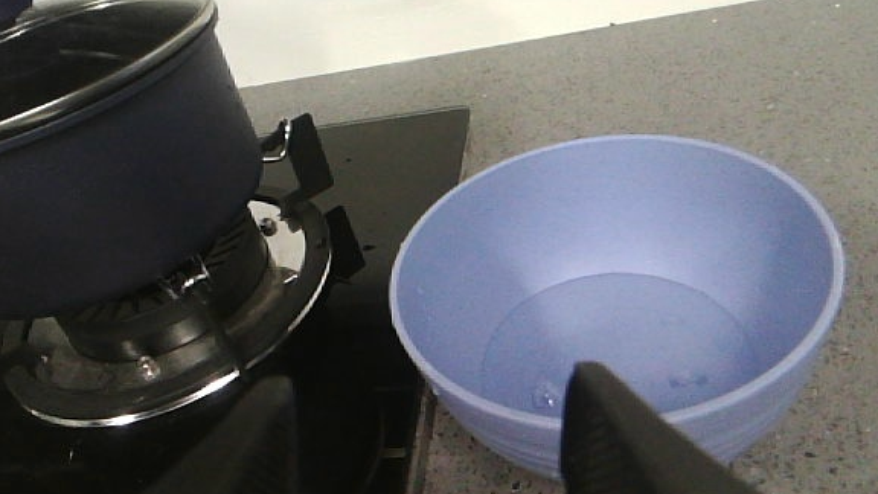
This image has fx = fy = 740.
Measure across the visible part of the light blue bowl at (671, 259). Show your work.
Actual span: about 13.8 cm
Edge pixels: (393, 323), (841, 283)
Apparent span = sqrt((841 - 393)^2 + (323 - 283)^2) = 450 px
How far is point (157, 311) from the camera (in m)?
0.349
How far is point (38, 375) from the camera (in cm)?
37.2
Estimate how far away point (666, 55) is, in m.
0.510
